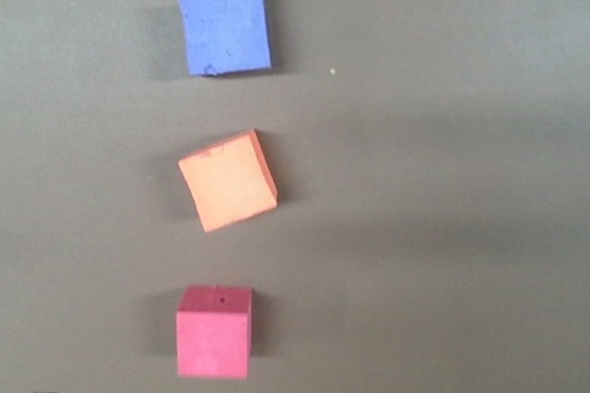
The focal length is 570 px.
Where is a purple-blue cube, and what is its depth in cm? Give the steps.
Position in the image: (224, 18)
Edges: (187, 35), (265, 25)
Span in pixels = sqrt((265 - 187)^2 + (35 - 25)^2) = 79 px
Real span ≈ 5.8 cm
Depth = focal length * real span / span in pixels = 570 * 5.8 / 79 = 41.8 cm
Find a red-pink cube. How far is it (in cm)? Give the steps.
Position in the image: (215, 313)
Edges: (213, 287), (213, 377)
Span in pixels = 377 - 287 = 90 px
Real span ≈ 8.0 cm
Depth = focal length * real span / span in pixels = 570 * 8.0 / 90 = 50.7 cm
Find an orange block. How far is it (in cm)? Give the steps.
Position in the image: (227, 175)
Edges: (192, 196), (267, 167)
Span in pixels = sqrt((267 - 192)^2 + (196 - 167)^2) = 80 px
Real span ≈ 6.5 cm
Depth = focal length * real span / span in pixels = 570 * 6.5 / 80 = 46.3 cm
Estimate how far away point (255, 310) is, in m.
0.53
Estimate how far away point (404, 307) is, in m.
0.53
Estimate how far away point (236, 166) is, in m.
0.45
